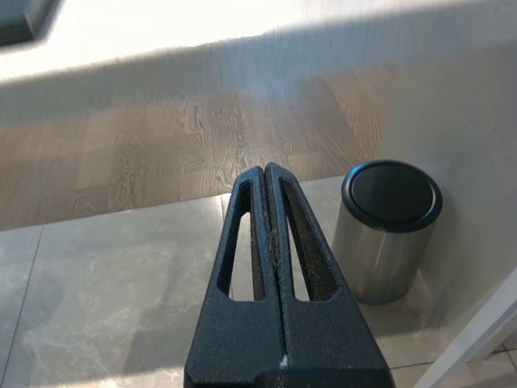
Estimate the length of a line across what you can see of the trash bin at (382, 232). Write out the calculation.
Physical span ≈ 18.5 cm
Edge pixels: (338, 216), (424, 248)
Apparent span = √((424 - 338)² + (248 - 216)²) = 92 px
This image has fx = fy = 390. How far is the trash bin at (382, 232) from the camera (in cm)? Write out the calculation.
Depth = focal length · physical span / apparent span = 390 · 18.5 / 92 = 78.4 cm
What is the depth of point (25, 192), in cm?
134.3
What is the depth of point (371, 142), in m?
1.32
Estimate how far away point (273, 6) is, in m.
0.28
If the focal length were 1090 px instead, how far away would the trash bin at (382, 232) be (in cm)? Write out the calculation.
Depth = focal length · physical span / apparent span = 1090 · 18.5 / 92 = 219.2 cm
